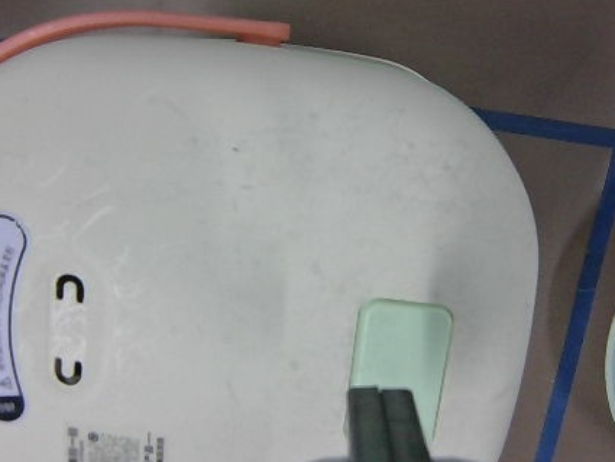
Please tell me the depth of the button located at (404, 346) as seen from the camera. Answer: 18.6 cm
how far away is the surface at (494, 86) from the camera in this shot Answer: 34.4 cm
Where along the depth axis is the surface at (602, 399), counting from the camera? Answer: 38.7 cm
